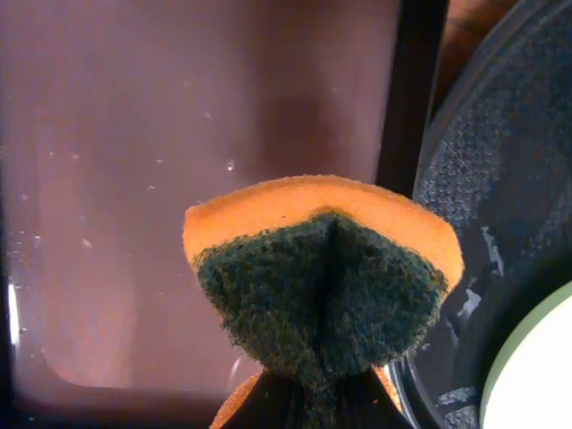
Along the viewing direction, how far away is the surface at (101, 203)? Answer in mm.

Around 190 millimeters.

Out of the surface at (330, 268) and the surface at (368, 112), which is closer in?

The surface at (330, 268).

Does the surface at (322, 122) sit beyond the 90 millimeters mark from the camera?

Yes.

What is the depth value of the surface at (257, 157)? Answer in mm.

Around 184 millimeters.

